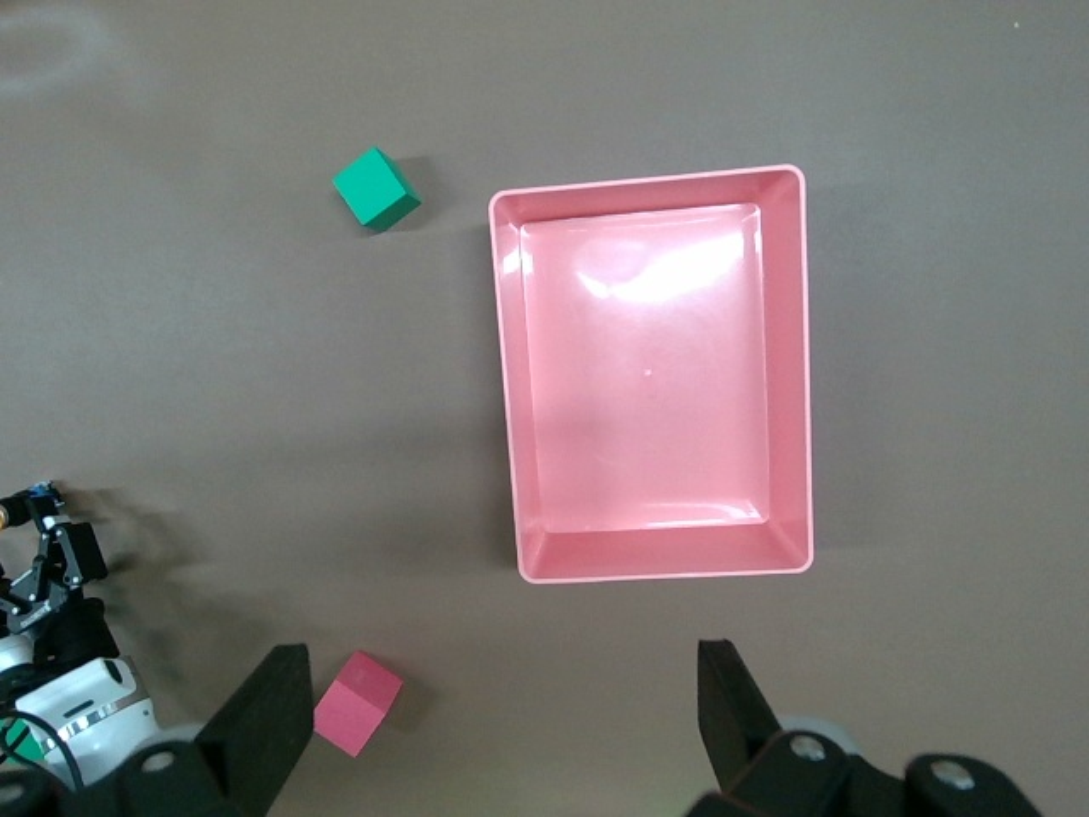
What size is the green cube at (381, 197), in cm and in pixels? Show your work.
Real size ≈ 6.2 cm
Edges: (354, 162), (398, 220)
Apparent size = √((398 - 354)² + (220 - 162)²) = 73 px
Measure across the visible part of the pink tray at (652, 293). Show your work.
Real size ≈ 24.6 cm
Edges: (506, 384), (806, 368)
Apparent size = √((806 - 506)² + (384 - 368)²) = 300 px
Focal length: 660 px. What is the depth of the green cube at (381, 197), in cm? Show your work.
Depth = focal length · real size / apparent size = 660 · 6.2 / 73 = 56.1 cm
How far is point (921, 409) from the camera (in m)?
0.602
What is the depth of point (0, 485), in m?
0.695
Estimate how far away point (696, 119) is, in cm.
58.3
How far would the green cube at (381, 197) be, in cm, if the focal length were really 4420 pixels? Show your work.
Depth = focal length · real size / apparent size = 4420 · 6.2 / 73 = 375.4 cm
